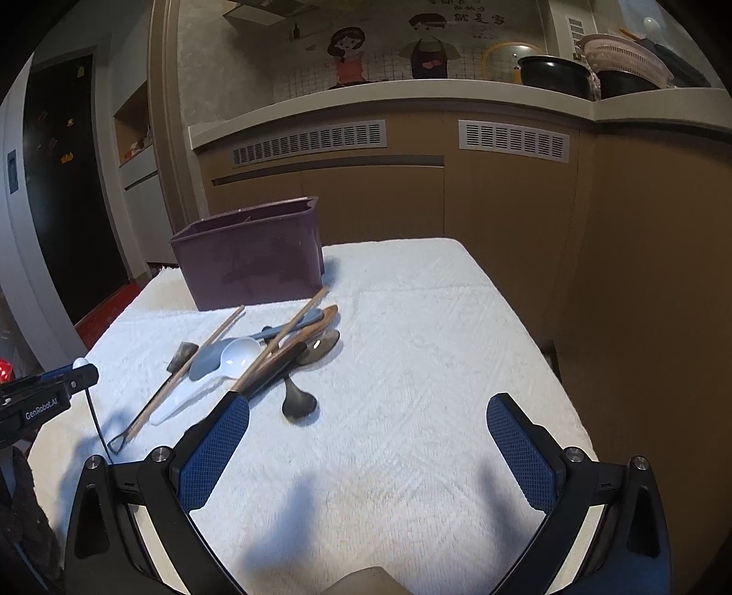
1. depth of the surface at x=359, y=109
around 62.4cm
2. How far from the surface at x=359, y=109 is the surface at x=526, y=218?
around 53.8cm
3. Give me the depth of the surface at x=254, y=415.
around 19.9cm
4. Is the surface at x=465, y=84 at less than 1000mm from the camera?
yep
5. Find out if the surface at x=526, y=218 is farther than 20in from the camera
yep
